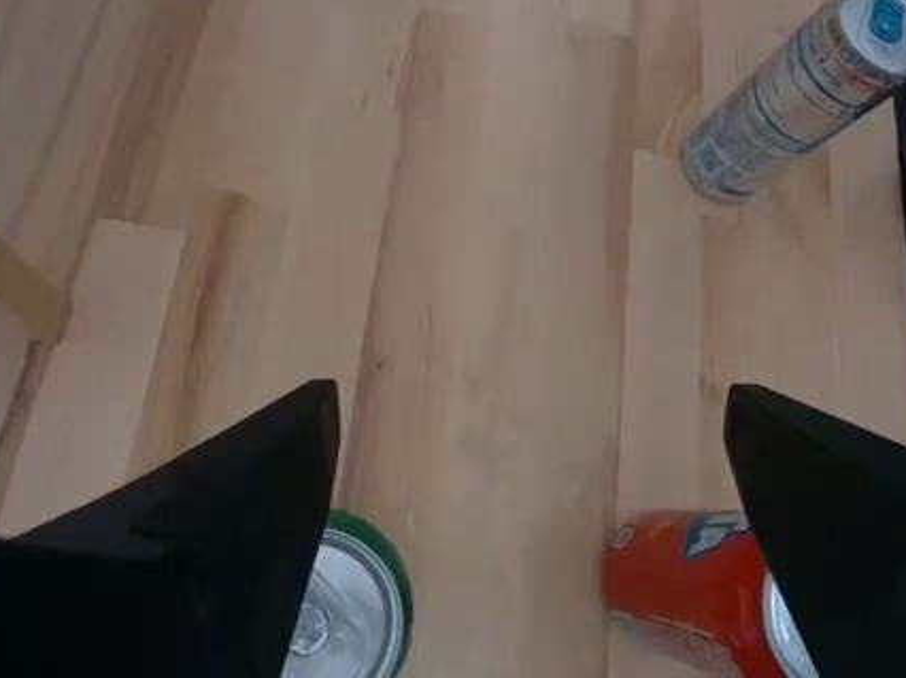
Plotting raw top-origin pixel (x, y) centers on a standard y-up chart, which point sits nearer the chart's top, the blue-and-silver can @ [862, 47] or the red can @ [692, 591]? the red can
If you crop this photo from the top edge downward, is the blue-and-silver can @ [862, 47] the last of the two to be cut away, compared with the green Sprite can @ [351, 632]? no
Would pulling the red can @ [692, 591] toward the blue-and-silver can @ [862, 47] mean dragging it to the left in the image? no
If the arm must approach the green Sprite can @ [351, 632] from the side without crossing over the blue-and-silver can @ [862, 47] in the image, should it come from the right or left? left
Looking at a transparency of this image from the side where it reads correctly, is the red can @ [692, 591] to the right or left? right
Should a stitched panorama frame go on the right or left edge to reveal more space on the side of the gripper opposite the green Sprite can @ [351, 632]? right
